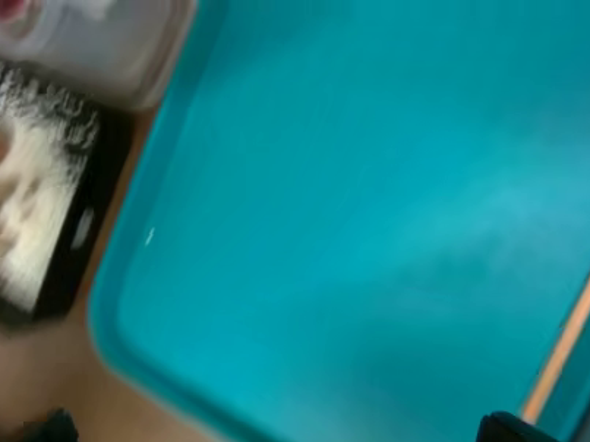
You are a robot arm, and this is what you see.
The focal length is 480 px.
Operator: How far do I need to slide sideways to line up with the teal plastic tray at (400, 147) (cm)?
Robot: right by 7.2 cm
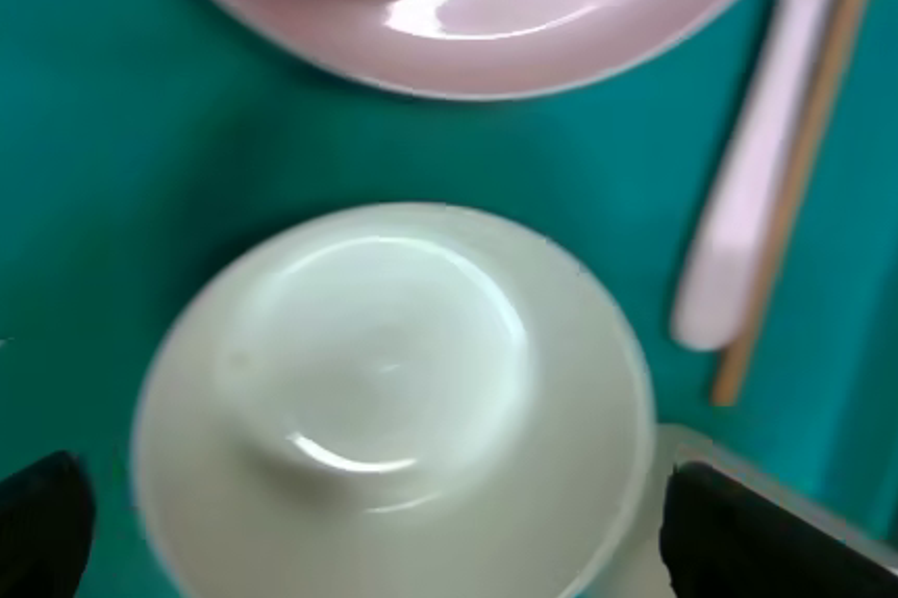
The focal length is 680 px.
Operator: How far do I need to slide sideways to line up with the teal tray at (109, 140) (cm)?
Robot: left by 7.0 cm
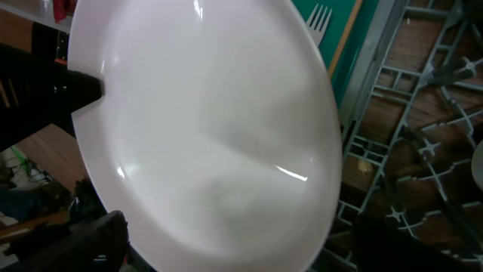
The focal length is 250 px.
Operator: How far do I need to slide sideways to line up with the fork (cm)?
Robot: right by 8.3 cm
